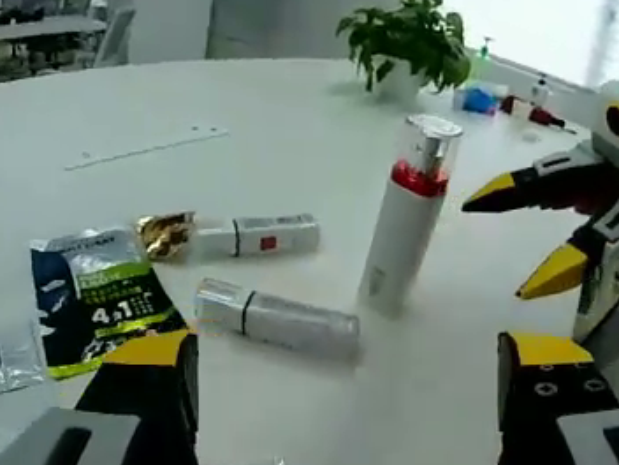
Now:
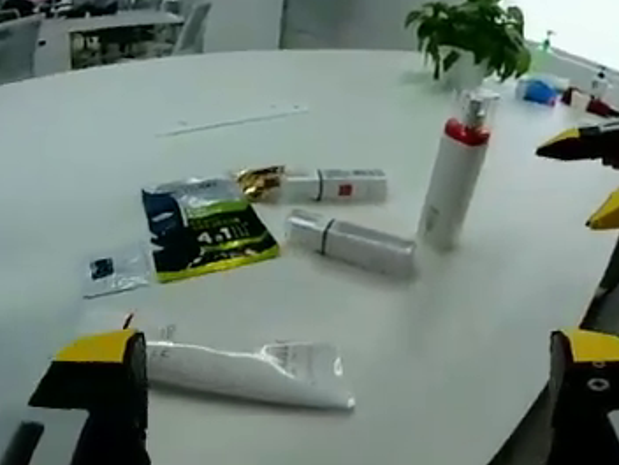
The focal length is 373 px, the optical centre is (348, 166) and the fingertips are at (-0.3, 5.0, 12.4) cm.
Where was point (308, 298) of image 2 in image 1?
[229, 396]
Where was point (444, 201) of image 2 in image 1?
[391, 261]
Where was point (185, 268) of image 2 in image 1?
[79, 360]
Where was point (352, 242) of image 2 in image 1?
[278, 322]
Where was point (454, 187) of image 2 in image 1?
[404, 245]
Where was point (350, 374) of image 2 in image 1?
out of view
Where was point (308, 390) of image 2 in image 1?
out of view
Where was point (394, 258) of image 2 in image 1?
[332, 338]
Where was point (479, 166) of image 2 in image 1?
[434, 219]
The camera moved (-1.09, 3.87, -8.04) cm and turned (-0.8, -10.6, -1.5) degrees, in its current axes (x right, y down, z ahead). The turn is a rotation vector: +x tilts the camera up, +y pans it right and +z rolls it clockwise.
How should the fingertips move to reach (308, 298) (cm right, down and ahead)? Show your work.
Match in image 1: (229, 396)
Lens distortion: too large to triangulate
Depth by eye ≈ 29.8 cm
Right of the camera ≈ -3.3 cm
Down from the camera ≈ 11.1 cm
Offset = (right, down, depth) − fingertips = (-3.3, 11.1, 29.8) − (-0.3, 5.0, 12.4) = (-3.0, 6.1, 17.4) cm
Between the fingers? no
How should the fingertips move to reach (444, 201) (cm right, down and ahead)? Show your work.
Match in image 1: (391, 261)
Lens distortion: small
Without the rotation = (391, 261) rotated by (0.8, 10.6, 1.5) degrees = (460, 261)
Disparity in y = 261 − 201 = 60 px
Pixels from centre = 261 − 166 = 95 px
Depth = (focal length × move down − pixels from centre × move ahead) ÷ disparity = (373 × 3.87 − 95 × (-8.04)) ÷ 60 = (1443.51 − (-763.8)) ÷ 60 = 2207.31 ÷ 60 = 36.8 cm
Right of the camera ≈ 9.7 cm
Down from the camera ≈ 3.6 cm
Offset = (right, down, depth) − fingertips = (9.7, 3.6, 36.8) − (-0.3, 5.0, 12.4) = (10.0, -1.4, 24.4) cm
Between the fingers? no
